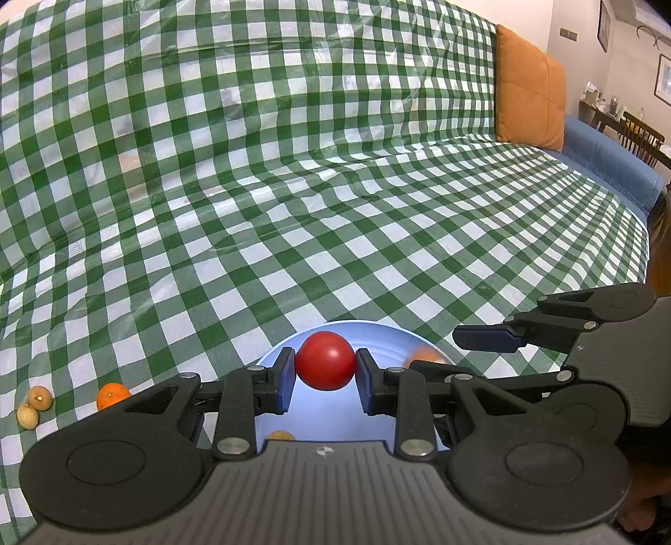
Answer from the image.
Query: For a 52 millimetres opening, is the red tomato at 325,362 narrow enough? (yes/no)
Result: Yes.
Query: Looking at this photo, what's the depth of the red tomato at 325,362?
Result: The camera is 138 millimetres from the red tomato at 325,362.
Query: What distance separates the red tomato at 325,362 from the green checked cloth at 220,178?
Result: ~447 millimetres
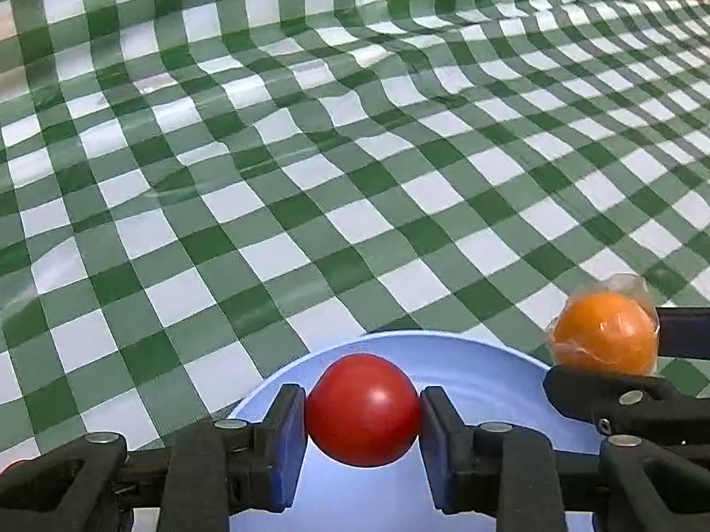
Query: Looking at this photo, what's the depth of the blue plate at 366,517?
Result: The camera is 239 millimetres from the blue plate at 366,517.
Query: What distance separates the green checked cloth at 163,62 from the blue plate at 366,517?
Result: ~419 millimetres
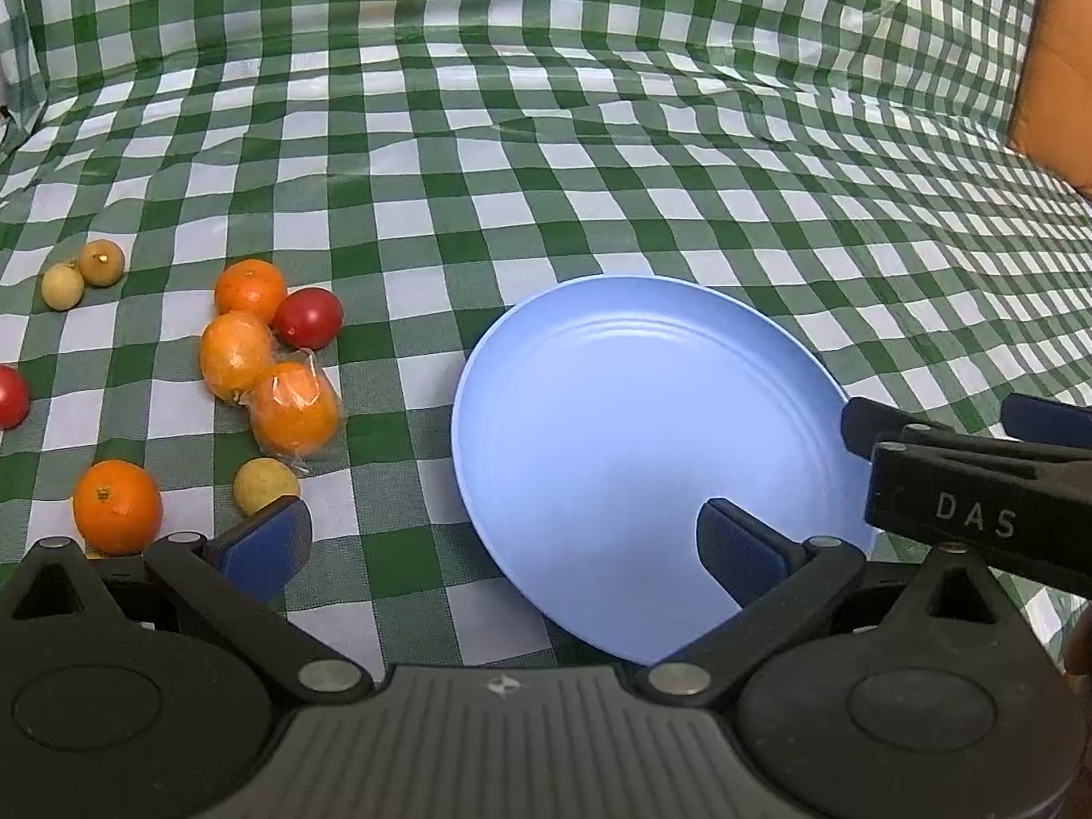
Query: Looking at this photo, what's the depth of the green checked cloth at 446,73?
Result: The camera is 447 millimetres from the green checked cloth at 446,73.
Query: What distance separates the red tomato at 308,318 from the green checked cloth at 446,73?
Result: ~283 millimetres
